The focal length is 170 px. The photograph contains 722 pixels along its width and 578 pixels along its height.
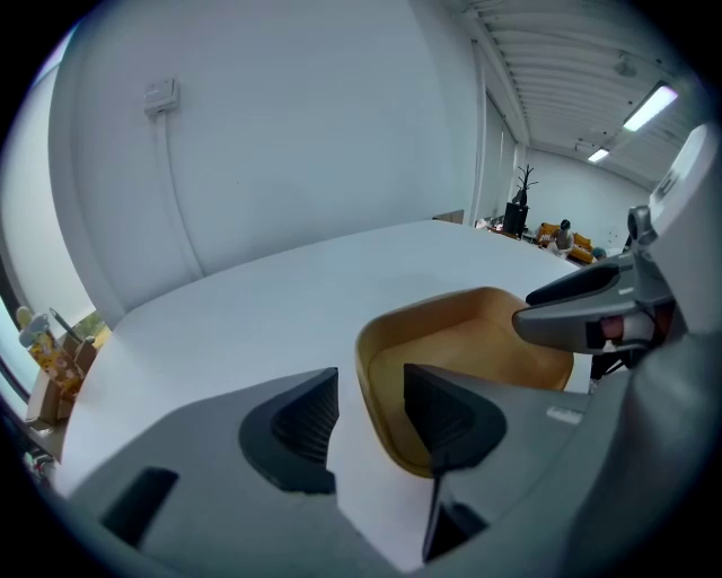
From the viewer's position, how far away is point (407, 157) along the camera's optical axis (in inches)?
25.83

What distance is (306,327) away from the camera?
218mm

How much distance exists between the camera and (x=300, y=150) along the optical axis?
40.5 centimetres

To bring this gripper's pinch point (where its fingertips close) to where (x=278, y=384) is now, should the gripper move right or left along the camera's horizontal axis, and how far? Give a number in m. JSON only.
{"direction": "left", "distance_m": 0.048}

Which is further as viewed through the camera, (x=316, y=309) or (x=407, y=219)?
(x=407, y=219)

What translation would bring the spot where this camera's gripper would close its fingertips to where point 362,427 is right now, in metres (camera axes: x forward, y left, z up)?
(0.012, 0.011, -0.066)

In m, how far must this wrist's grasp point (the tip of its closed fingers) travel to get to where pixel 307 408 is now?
0.059

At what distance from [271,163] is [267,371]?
0.511 metres

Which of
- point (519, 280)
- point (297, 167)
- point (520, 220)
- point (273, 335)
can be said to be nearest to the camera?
point (273, 335)

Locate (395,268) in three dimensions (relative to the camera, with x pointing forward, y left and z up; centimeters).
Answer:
(33.9, -5.8, 3.9)

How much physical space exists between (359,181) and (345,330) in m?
0.566

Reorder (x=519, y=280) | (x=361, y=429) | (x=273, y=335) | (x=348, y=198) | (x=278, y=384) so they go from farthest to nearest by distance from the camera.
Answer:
(x=348, y=198) → (x=519, y=280) → (x=273, y=335) → (x=361, y=429) → (x=278, y=384)

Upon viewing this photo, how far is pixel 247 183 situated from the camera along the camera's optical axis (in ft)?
1.186

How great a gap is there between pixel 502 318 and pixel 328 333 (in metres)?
0.194

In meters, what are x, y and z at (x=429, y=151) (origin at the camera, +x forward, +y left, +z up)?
(0.727, -0.328, 0.713)

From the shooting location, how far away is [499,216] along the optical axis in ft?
9.194

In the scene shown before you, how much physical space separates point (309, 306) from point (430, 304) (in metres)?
0.184

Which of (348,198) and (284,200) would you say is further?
(348,198)

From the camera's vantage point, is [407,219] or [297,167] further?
[407,219]

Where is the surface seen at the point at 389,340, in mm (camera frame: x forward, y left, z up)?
(129, -18, -41)

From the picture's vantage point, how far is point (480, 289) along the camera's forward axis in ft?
0.465

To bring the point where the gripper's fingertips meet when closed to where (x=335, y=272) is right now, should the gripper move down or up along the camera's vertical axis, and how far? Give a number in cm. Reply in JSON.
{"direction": "up", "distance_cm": 8.3}

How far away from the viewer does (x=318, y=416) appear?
0.228ft

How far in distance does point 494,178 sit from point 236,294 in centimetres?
339.0

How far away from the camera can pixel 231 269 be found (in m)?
0.379

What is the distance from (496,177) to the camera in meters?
2.120

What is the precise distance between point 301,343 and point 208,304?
9.52 inches
